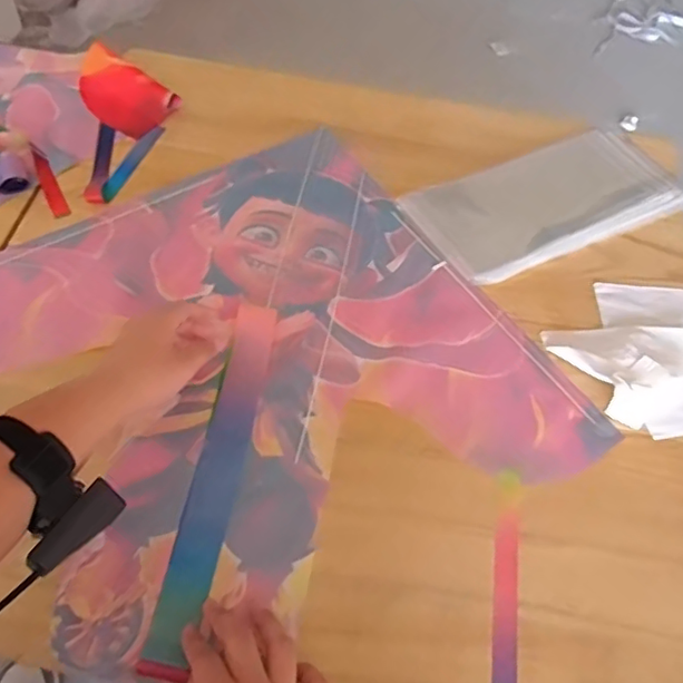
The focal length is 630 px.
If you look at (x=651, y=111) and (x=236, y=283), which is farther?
(x=651, y=111)

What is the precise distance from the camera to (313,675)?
0.46m

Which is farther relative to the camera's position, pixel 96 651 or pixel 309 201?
pixel 309 201

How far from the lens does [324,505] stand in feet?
1.85

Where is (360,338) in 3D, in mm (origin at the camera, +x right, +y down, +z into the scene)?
(18, -4, 652)

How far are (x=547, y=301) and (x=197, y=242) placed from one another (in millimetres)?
396

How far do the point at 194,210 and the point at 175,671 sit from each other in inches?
18.90

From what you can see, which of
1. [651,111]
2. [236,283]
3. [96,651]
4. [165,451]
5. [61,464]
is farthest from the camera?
[651,111]

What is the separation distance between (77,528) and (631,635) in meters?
0.44

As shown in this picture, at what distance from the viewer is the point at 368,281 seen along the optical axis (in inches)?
27.23

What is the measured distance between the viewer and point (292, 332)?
647mm

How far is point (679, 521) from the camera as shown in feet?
1.89

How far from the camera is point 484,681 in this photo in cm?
49.9

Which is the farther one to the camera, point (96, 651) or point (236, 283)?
point (236, 283)

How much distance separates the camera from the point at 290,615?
0.51m

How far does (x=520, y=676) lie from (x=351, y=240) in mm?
458

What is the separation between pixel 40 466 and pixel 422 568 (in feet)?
1.06

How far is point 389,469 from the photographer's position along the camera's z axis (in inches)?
23.16

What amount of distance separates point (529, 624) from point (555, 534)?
0.08 m

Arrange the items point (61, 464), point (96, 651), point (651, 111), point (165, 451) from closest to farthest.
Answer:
point (61, 464)
point (96, 651)
point (165, 451)
point (651, 111)

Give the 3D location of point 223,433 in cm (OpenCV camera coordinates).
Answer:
(-11.2, 8.6, 58.4)

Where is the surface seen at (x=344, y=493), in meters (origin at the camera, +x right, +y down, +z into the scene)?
(0.002, 0.137, 0.571)

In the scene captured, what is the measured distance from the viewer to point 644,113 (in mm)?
1829
